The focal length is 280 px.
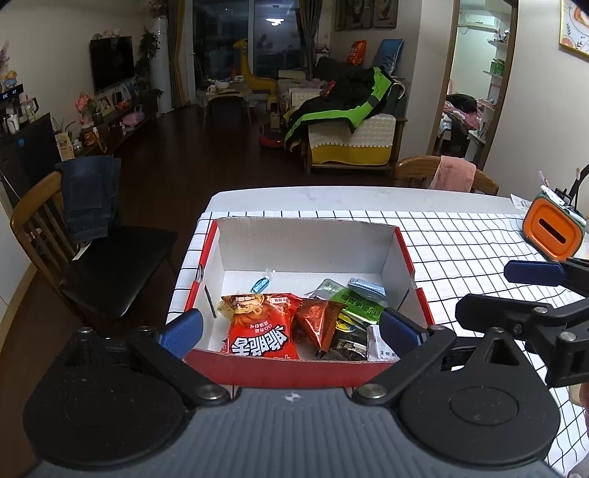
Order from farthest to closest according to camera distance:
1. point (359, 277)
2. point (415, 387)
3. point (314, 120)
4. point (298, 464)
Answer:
point (314, 120), point (359, 277), point (415, 387), point (298, 464)

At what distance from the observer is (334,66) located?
3.110 meters

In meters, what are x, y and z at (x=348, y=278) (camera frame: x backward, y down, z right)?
(-0.486, 0.057, 0.101)

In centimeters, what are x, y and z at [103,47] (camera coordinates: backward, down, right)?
(-206.5, -237.7, -224.8)

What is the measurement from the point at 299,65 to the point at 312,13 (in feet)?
3.247

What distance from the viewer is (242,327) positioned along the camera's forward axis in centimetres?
34.3

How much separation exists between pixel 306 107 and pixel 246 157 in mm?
828

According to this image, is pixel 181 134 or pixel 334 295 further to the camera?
pixel 181 134

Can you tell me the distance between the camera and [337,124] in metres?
1.847

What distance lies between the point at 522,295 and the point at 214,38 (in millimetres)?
4928

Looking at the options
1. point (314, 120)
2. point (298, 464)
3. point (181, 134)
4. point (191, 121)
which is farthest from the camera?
point (191, 121)

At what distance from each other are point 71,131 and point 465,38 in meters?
5.278

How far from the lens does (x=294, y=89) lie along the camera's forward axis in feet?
7.930

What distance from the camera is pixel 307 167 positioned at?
2152mm

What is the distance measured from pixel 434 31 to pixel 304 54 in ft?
9.590

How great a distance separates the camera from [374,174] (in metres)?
2.237

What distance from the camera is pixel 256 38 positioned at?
3543 millimetres

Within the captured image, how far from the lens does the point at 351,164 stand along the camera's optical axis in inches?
83.20

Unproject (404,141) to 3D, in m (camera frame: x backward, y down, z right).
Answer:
(-2.106, -0.896, 0.956)

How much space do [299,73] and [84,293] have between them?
14.327 ft

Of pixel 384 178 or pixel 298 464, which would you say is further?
pixel 384 178

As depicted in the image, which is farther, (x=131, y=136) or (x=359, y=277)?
(x=131, y=136)

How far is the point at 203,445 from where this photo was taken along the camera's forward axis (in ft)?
0.142
